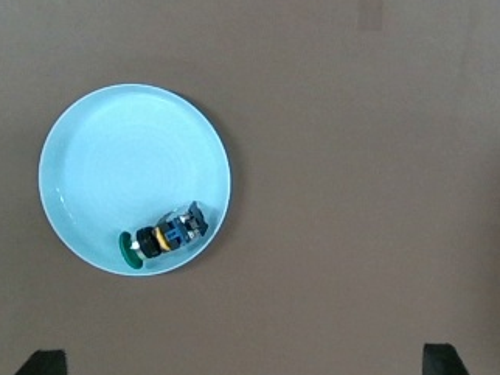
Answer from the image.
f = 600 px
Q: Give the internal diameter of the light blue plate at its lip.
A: 172mm.
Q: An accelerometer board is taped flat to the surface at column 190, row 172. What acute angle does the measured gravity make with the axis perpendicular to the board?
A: 1°.
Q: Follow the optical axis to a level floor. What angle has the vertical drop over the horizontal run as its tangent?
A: 78°.
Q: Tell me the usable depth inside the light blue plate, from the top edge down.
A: 16mm.
